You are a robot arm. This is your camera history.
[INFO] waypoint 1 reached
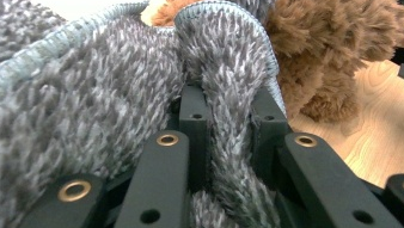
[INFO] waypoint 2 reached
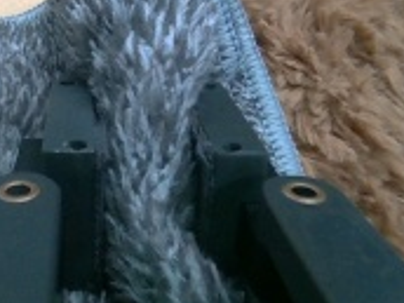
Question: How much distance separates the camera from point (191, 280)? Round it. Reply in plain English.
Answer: Relative to the camera, point (191, 280) sits at a depth of 8 cm.

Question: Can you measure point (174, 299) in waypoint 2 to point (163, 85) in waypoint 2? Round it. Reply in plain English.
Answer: In the real scene, point (174, 299) in waypoint 2 and point (163, 85) in waypoint 2 are separated by 4 cm, point to point.

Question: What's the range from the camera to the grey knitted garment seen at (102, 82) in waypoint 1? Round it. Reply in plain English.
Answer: The scene depth at the grey knitted garment seen at (102, 82) in waypoint 1 is 9 cm.

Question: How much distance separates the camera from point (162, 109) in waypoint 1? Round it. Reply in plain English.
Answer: The distance between the lens and point (162, 109) in waypoint 1 is 9 cm.

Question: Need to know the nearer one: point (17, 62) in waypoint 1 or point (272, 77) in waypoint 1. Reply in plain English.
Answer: Looking at point (17, 62) in waypoint 1 and point (272, 77) in waypoint 1, the camera sits closer to point (17, 62) in waypoint 1.

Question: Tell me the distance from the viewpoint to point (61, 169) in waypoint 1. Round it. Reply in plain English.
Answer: The distance between the lens and point (61, 169) in waypoint 1 is 7 cm.

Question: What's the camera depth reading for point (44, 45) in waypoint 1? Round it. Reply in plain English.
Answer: Along the camera's viewing axis, point (44, 45) in waypoint 1 is 7 cm out.

